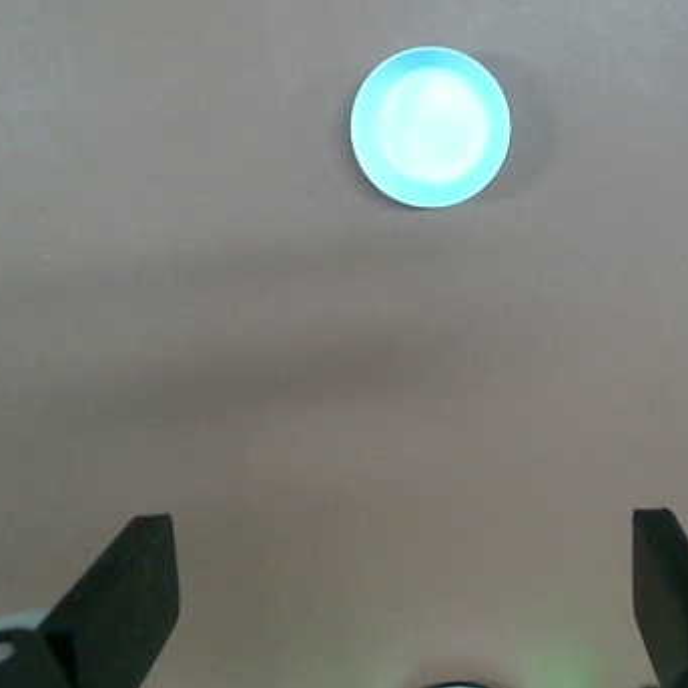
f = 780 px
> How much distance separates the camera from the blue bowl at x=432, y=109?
about 60.6 cm
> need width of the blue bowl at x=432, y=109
about 12.0 cm
